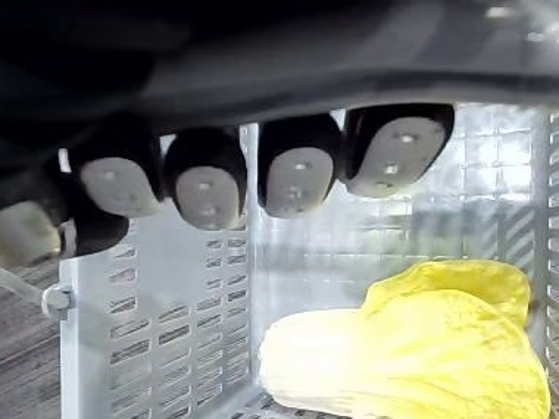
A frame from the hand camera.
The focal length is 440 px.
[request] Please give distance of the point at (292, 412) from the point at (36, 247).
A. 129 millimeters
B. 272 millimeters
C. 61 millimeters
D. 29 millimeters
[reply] B
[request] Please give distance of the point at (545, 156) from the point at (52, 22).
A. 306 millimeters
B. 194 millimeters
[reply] A
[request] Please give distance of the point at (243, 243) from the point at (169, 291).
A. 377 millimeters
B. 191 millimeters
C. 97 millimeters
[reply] C
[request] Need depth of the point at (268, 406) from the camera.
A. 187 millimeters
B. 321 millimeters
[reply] B
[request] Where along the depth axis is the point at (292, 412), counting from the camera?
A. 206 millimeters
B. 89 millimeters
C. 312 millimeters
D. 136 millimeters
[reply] C
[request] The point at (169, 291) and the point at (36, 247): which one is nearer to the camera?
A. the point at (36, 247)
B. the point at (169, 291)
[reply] A
